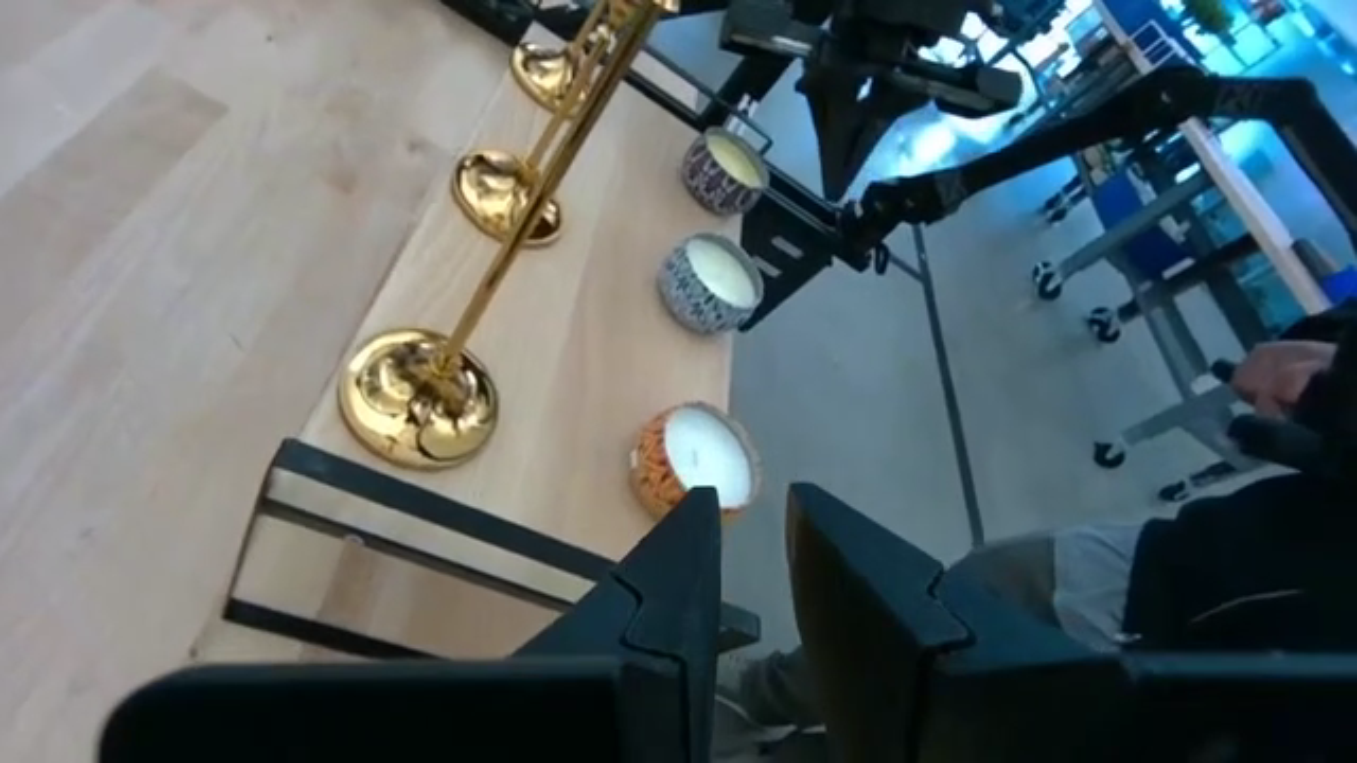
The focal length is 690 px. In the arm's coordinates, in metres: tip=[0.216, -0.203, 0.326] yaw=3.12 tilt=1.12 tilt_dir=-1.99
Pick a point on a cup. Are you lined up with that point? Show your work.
Cup: pixel (709, 272)
Where the gripper would land if lowered straight down: (269, 757)
Error right in the image ≈ 0.125 m
Error up in the image ≈ 0.254 m
Image right, in the arm's axes = (cos(yaw), sin(yaw)) = (cos(3.12), sin(3.12)) = (-1.000, 0.022)
Image up, in the arm's axes = (-sin(yaw), cos(yaw)) = (-0.022, -1.000)
Move = error right × image right + error up × image up = 0.125 × (-1.000, 0.022) + 0.254 × (-0.022, -1.000) = (-0.131, -0.251) m
Target = tip + move = (0.216, -0.203) + (-0.131, -0.251) = (0.085, -0.454) m
Length of the move = √((-0.131)² + (-0.251)²) = 0.283 m
Lined up (within 0.02 m)? 0.283 ≥ 0.02, so no
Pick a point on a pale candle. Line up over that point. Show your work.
Pale candle: pixel (705, 448)
Where the gripper would land if lowered straight down: (269, 757)
Error right in the image ≈ 0.117 m
Error up in the image ≈ 0.126 m
Image right, in the arm's axes = (cos(yaw), sin(yaw)) = (cos(3.12), sin(3.12)) = (-1.000, 0.022)
Image up, in the arm's axes = (-sin(yaw), cos(yaw)) = (-0.022, -1.000)
Move = error right × image right + error up × image up = 0.117 × (-1.000, 0.022) + 0.126 × (-0.022, -1.000) = (-0.120, -0.123) m
Target = tip + move = (0.216, -0.203) + (-0.120, -0.123) = (0.096, -0.326) m
Length of the move = √((-0.120)² + (-0.123)²) = 0.172 m
Lined up before the move (within 0.02 m)? 0.172 ≥ 0.02, so no
